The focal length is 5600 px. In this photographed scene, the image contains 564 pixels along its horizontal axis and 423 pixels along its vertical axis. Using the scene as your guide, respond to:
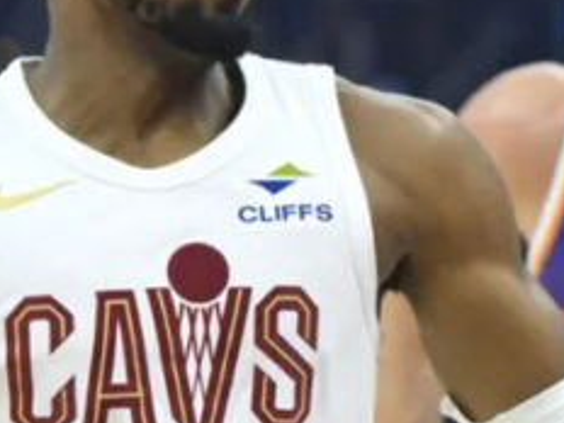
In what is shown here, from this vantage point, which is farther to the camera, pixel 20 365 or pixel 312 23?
pixel 312 23

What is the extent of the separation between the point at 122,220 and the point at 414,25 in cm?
987

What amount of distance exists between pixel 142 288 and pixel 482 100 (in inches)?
118

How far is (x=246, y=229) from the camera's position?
6.07 meters

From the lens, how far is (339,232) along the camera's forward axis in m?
6.12

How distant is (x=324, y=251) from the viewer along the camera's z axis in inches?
240

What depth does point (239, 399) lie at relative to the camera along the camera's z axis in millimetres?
5967

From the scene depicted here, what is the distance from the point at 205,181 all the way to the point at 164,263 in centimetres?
17

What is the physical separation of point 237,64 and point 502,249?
397 mm

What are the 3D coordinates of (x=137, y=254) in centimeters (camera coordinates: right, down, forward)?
(-16, 5, 601)

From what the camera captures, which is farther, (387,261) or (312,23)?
(312,23)

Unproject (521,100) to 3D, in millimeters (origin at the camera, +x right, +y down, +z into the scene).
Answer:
(376, -174, 8814)

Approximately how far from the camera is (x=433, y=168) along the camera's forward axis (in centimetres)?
628

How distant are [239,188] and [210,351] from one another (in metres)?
0.25

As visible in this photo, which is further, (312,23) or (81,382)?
(312,23)

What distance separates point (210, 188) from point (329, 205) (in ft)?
0.43

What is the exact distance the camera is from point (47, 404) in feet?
19.5

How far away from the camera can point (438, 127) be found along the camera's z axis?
633 cm

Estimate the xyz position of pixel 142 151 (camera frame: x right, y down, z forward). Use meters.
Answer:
(-0.16, -0.07, 6.27)

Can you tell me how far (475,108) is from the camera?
8914mm

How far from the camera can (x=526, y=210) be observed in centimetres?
873
